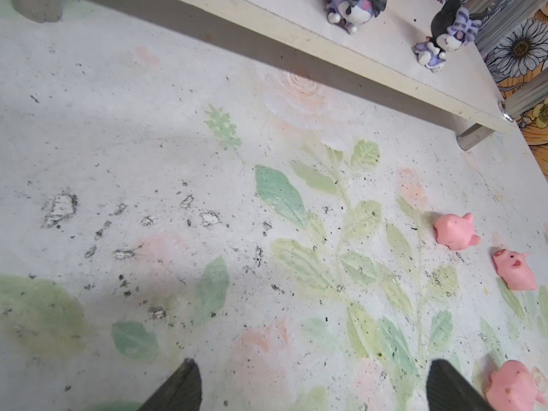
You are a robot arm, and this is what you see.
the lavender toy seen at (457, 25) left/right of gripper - Right.
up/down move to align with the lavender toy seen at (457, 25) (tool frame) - 0.105 meters up.
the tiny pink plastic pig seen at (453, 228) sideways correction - 0.136 meters to the right.
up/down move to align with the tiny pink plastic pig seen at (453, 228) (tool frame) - 0.059 meters down.
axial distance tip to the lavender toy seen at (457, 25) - 0.239 meters.
